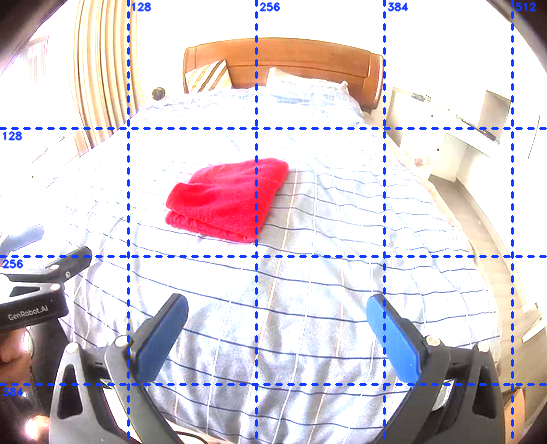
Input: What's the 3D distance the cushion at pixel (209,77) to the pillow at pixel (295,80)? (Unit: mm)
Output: 754
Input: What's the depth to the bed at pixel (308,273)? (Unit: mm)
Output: 301
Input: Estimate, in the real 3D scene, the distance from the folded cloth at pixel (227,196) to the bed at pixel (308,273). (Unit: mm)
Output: 189
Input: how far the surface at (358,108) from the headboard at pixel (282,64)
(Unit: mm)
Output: 756
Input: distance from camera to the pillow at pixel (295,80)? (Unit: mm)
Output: 1318
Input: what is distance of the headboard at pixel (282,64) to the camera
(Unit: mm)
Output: 1330
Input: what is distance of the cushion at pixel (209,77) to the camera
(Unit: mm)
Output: 1387
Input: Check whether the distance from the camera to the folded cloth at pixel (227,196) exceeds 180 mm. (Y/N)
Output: Y
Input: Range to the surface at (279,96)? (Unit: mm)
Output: 1225
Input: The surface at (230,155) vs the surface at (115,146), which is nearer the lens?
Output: surface at (230,155)
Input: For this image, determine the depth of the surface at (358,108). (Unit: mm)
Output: 1216
